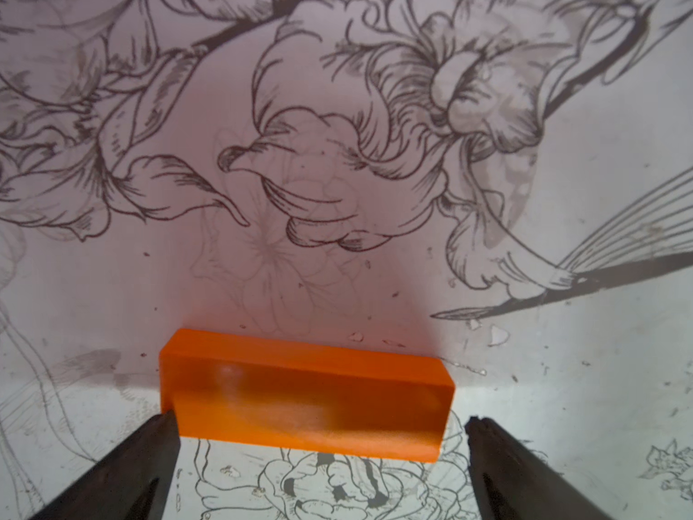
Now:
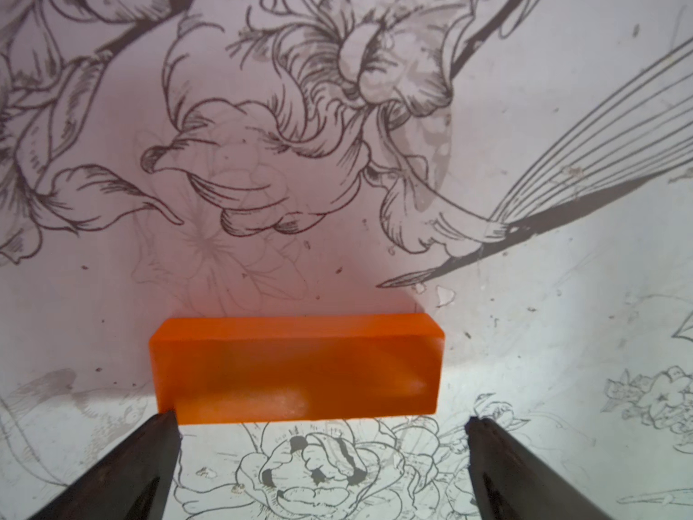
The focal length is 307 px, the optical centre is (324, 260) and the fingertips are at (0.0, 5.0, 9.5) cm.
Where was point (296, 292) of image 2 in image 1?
[349, 309]
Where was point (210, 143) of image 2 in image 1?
[289, 150]
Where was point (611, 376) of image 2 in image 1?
[656, 443]
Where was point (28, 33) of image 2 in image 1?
[130, 18]
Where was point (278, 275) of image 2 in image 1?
[333, 290]
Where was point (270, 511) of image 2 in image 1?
[286, 519]
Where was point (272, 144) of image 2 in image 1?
[350, 160]
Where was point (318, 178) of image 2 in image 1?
[391, 199]
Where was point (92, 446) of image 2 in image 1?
[124, 427]
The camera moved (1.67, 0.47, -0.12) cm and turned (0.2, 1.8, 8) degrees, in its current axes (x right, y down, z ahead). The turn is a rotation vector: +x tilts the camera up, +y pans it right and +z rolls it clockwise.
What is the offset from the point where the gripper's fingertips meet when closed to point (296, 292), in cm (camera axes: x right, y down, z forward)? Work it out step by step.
Same point in image 1: (349, 309)
Lens distortion: small
Corrected for the turn = (349, 309) rotated by (-0.2, -1.8, -8) degrees = (346, 307)
Disparity in x = 346 − 296 = 50 px
Pixels from centre = 346 − 324 = 22 px
Depth = (focal length × move right − pixels from centre × move ahead) ÷ disparity = (307 × 1.67 − 22 × (-0.12)) ÷ 50 = (512.69 − (-2.64)) ÷ 50 = 515.33 ÷ 50 = 10.3 cm
Right of the camera = (x − centre x) × depth ÷ focal length = (296 − 324) × 10.3 ÷ 307 = -0.9 cm
Down from the camera = (y − centre y) × depth ÷ focal length = (292 − 260) × 10.3 ÷ 307 = 1.1 cm
From the fingertips = (right, down, depth) − fingertips = (-0.9, 1.1, 10.3) − (0.0, 5.0, 9.5) = (-0.9, -3.9, 0.8) cm
If I closed now, would that point be between the fingertips? no
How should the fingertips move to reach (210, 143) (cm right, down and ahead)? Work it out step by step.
Same point in image 1: (289, 150)
Lens distortion: small
Corrected for the turn = (289, 150) rotated by (-0.2, -1.8, -8) degrees = (264, 157)
Disparity in x = 264 − 210 = 54 px
Pixels from centre = 264 − 324 = -60 px
Depth = (focal length × move right − pixels from centre × move ahead) ÷ disparity = (307 × 1.67 − (-60) × (-0.12)) ÷ 54 = (512.69 − 7.2) ÷ 54 = 505.49 ÷ 54 = 9.4 cm
Right of the camera ≈ -3.5 cm
Down from the camera ≈ -3.4 cm
From the fingertips = (right, down, depth) − fingertips = (-3.5, -3.4, 9.4) − (0.0, 5.0, 9.5) = (-3.5, -8.4, -0.1) cm
If I closed now, would that point be between the fingertips? no
